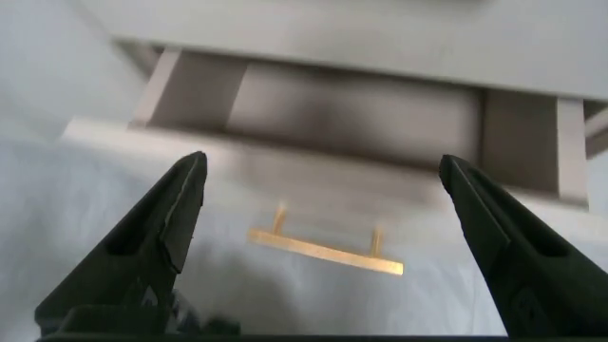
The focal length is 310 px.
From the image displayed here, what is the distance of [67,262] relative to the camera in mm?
760

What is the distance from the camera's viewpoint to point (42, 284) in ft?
2.455

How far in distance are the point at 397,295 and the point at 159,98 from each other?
0.594 m

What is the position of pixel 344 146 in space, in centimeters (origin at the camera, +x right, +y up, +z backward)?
(5.4, 3.3, -40.4)

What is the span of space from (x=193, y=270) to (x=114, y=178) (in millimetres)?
348

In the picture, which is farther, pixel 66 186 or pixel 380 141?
pixel 66 186

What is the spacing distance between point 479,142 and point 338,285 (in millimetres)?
428

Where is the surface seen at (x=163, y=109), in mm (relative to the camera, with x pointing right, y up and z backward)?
(-129, 58, -288)

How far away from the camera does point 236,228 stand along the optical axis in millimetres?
729

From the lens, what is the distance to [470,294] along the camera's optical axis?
63.9 cm

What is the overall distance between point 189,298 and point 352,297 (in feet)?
1.179

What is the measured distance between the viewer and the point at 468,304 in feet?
2.079

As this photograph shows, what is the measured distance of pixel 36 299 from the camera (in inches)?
28.99

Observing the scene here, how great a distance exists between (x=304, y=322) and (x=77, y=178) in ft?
2.336

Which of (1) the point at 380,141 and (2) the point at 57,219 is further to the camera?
(2) the point at 57,219

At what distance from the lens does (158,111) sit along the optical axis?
0.926ft

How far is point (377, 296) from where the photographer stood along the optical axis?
653 mm

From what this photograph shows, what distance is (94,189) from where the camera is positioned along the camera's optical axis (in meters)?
0.822

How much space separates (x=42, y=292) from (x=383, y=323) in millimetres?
799

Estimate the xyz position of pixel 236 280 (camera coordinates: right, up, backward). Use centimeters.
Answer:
(-14.8, -24.2, -69.2)

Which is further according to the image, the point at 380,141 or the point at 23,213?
the point at 23,213
